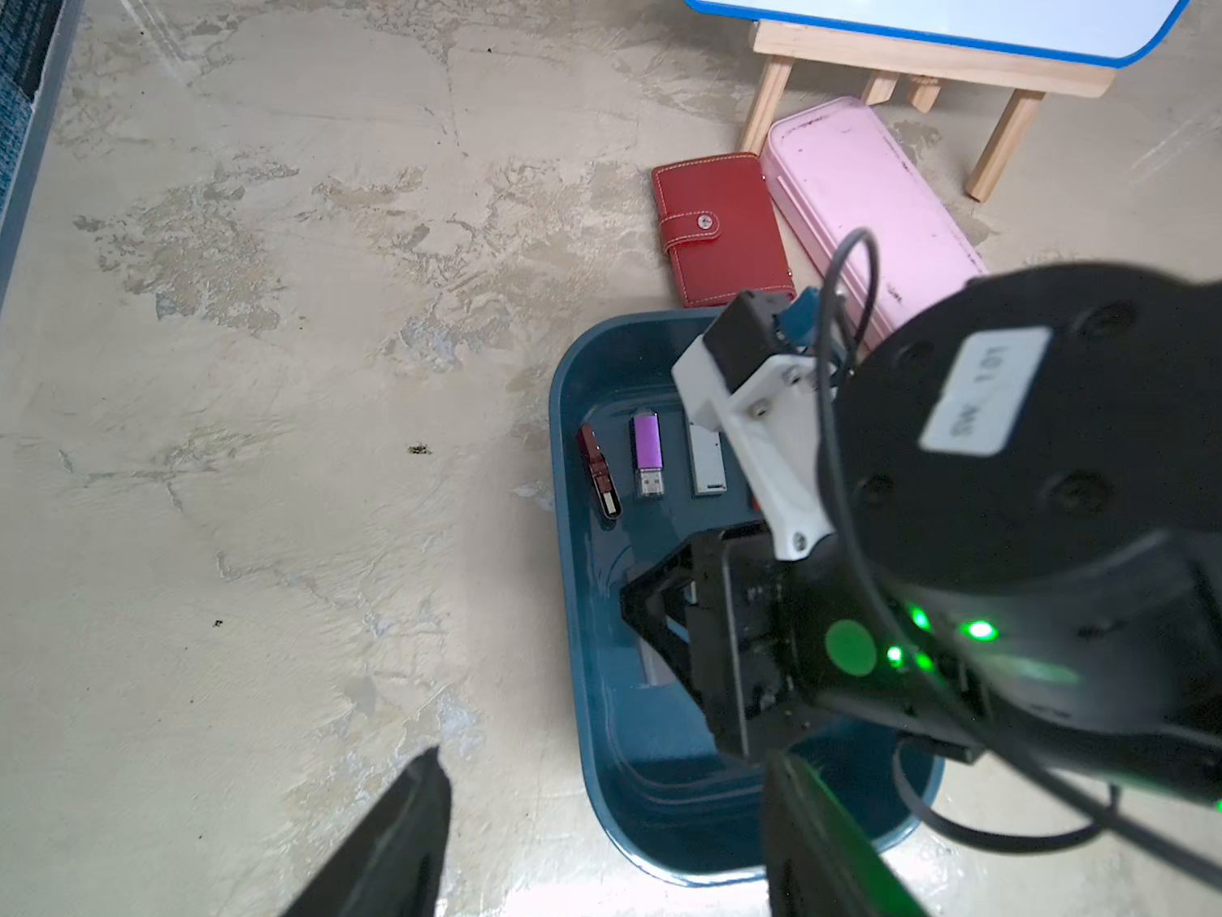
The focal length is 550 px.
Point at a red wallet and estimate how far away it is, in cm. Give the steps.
Position in the image: (720, 232)
Edges: (664, 247), (774, 219)
Apparent size = √((774 − 664)² + (247 − 219)²) = 114 px
Actual size ≈ 7.7 cm
Distance from the camera = focal length × actual size ÷ apparent size = 550 × 7.7 ÷ 114 = 37.1 cm
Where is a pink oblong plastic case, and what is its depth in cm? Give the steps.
Position in the image: (844, 180)
Edges: (805, 248), (918, 173)
Apparent size = √((918 − 805)² + (248 − 173)²) = 136 px
Actual size ≈ 8.9 cm
Distance from the camera = focal length × actual size ÷ apparent size = 550 × 8.9 ÷ 136 = 36.0 cm
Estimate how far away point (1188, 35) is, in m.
0.480
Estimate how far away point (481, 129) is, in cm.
38.7
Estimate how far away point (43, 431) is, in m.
0.304
